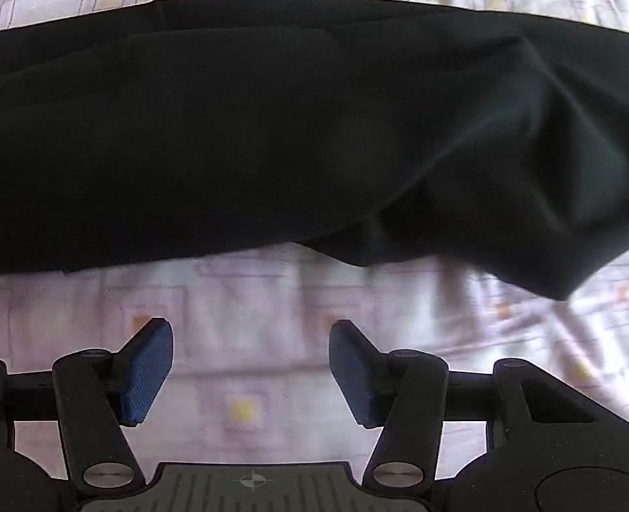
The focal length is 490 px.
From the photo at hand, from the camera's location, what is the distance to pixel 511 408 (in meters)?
0.083

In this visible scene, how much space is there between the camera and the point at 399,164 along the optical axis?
0.222 metres

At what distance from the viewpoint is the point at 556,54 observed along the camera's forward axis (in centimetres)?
27.4

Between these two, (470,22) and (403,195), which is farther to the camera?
(470,22)

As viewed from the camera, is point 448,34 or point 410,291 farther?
point 448,34

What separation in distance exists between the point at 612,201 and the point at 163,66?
24.9 centimetres

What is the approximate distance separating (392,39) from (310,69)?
57mm

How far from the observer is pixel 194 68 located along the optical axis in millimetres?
223

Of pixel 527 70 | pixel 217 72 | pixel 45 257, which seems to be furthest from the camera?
pixel 527 70

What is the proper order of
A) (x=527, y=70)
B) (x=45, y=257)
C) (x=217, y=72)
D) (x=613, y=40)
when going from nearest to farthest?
(x=45, y=257), (x=217, y=72), (x=527, y=70), (x=613, y=40)

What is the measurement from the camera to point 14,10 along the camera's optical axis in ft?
0.809

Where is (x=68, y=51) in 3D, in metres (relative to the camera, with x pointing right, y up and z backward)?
(-0.128, 0.108, -0.218)

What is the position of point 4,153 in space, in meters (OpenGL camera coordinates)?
(-0.144, 0.046, -0.192)

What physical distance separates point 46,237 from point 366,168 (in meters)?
0.150

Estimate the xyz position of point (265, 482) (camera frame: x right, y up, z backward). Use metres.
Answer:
(-0.006, -0.031, -0.062)

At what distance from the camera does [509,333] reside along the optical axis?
22.6 centimetres

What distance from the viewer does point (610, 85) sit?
0.272 metres

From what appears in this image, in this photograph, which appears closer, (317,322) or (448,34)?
(317,322)

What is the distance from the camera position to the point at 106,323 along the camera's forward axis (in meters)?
0.204

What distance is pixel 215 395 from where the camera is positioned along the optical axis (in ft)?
0.672

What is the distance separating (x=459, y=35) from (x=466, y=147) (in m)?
0.086

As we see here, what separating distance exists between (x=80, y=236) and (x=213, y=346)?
0.255ft
